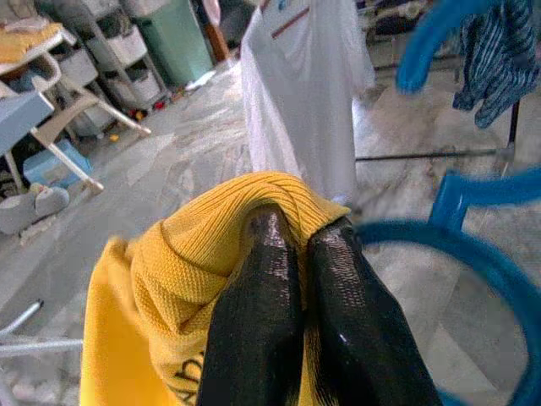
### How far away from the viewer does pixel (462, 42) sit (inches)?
I'd estimate 22.4 in.

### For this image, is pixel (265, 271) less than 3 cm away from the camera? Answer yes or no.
no

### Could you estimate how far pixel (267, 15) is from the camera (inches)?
About 24.8 in.

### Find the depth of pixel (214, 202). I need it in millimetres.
The camera is 98 mm from pixel (214, 202).

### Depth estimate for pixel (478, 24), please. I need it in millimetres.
Roughly 553 mm from the viewpoint.

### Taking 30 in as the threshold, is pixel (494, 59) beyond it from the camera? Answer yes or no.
no

